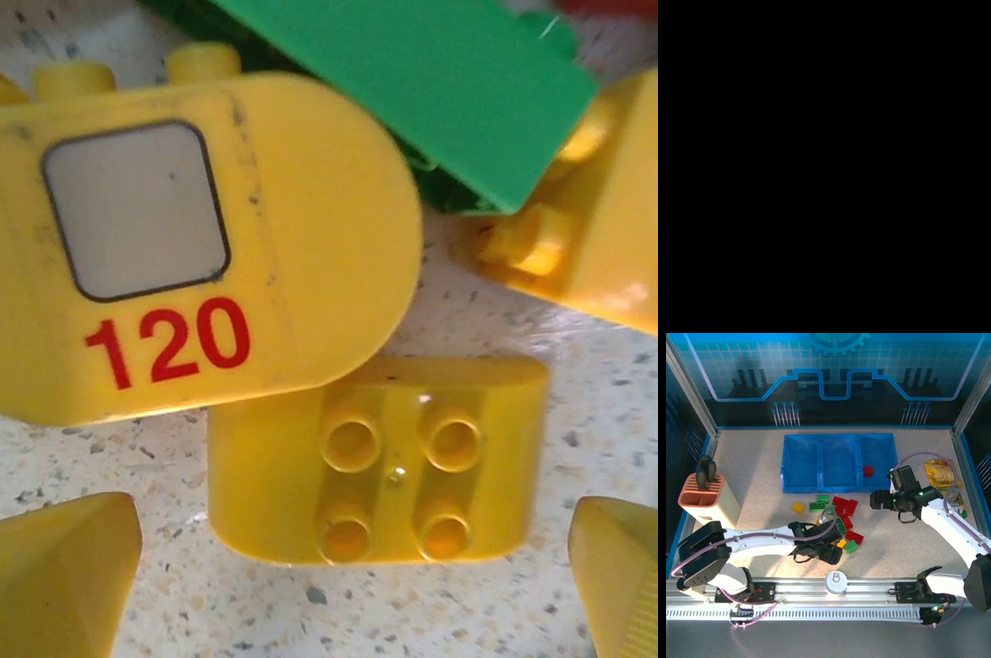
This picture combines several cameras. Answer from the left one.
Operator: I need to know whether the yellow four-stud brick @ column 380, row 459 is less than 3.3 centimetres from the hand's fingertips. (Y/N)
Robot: Y
